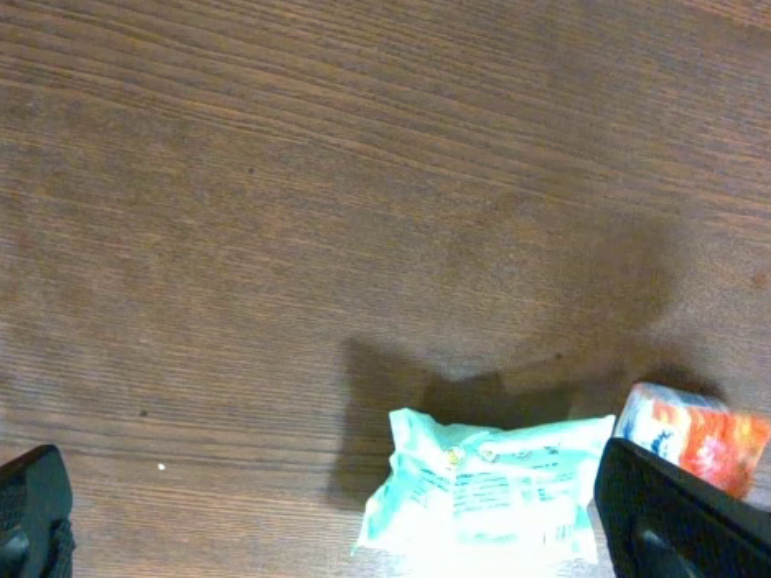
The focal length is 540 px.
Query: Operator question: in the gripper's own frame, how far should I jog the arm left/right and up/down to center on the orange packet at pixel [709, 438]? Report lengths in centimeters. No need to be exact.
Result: 20 centimeters to the right, then 13 centimeters down
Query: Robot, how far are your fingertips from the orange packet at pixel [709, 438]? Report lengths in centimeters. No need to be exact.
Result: 28 centimeters
